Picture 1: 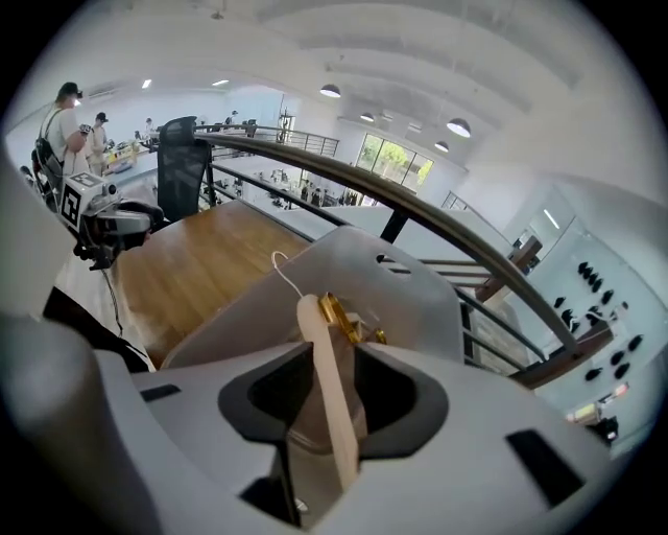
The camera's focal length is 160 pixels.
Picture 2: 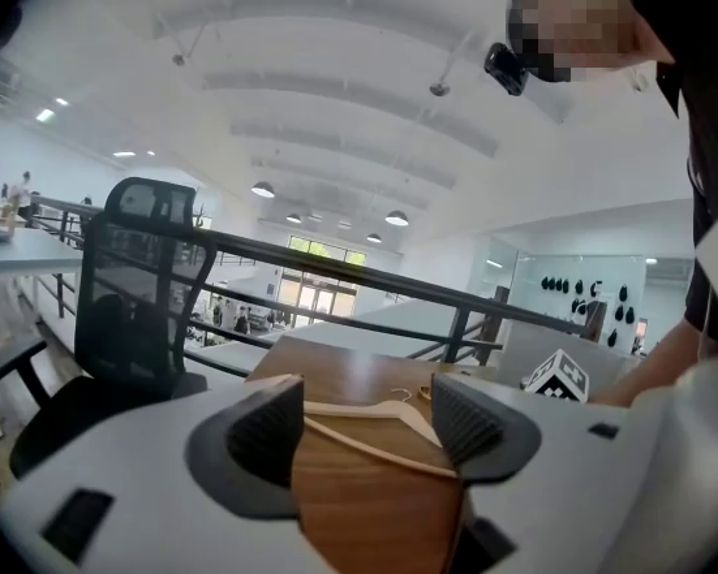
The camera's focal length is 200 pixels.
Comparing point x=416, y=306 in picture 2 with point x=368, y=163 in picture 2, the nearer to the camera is point x=416, y=306 in picture 2.
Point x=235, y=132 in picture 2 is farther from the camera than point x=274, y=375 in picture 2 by 2990 mm.
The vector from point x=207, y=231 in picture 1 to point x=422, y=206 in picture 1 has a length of 791 mm.
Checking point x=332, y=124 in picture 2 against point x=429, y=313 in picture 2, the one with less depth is point x=429, y=313 in picture 2.
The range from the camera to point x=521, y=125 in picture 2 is 1823 mm.
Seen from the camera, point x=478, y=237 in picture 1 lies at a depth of 439 mm.
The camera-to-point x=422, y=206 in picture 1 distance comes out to 474 mm.
